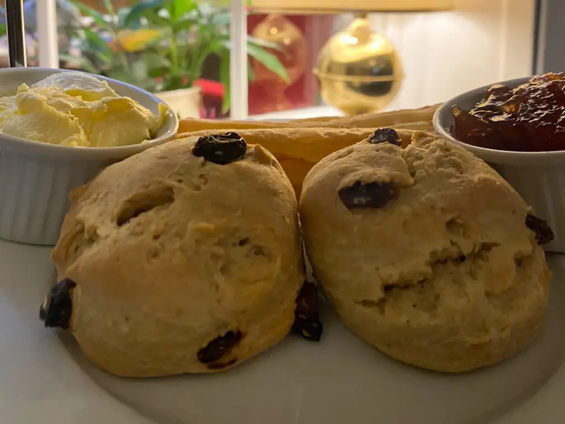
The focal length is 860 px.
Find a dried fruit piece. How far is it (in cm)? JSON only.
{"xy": [307, 313], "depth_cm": 23.0}
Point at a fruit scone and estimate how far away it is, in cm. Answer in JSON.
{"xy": [182, 259], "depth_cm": 21.8}
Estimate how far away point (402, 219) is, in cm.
22.4
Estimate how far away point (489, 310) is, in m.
0.220
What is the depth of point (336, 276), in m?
0.227
